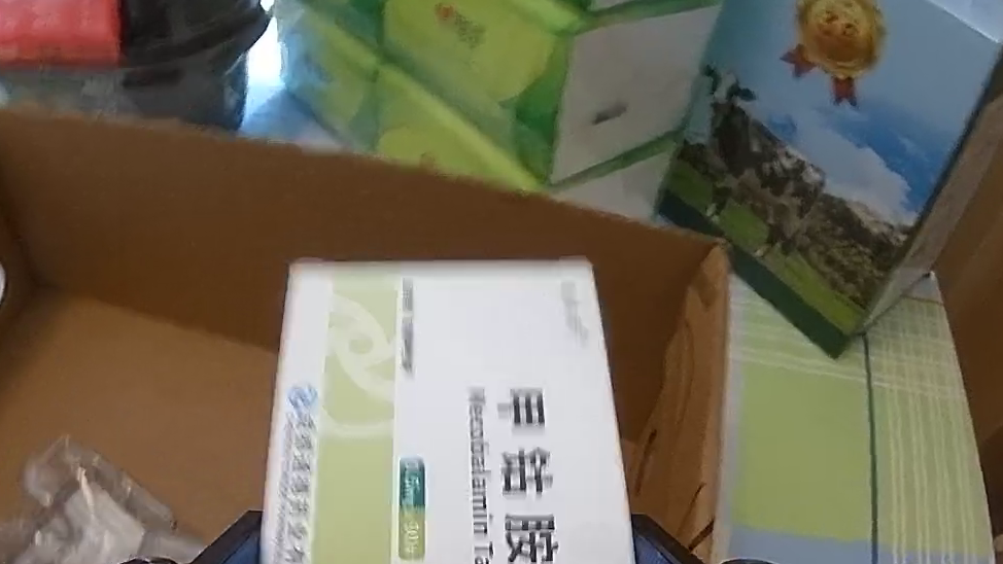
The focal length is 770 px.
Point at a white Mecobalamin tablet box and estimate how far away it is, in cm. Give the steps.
Position in the image: (447, 534)
Edges: (264, 502), (627, 511)
Apparent size = √((627 - 264)² + (511 - 502)²) = 363 px
Physical size ≈ 6.2 cm
Distance from the camera = focal length · physical size / apparent size = 770 · 6.2 / 363 = 13.2 cm
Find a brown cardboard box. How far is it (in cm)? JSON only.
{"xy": [143, 247], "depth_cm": 33.2}
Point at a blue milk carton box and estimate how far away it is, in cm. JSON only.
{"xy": [870, 75], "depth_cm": 28.7}
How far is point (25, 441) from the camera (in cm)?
33.0
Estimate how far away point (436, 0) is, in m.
0.32
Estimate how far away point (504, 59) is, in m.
0.30
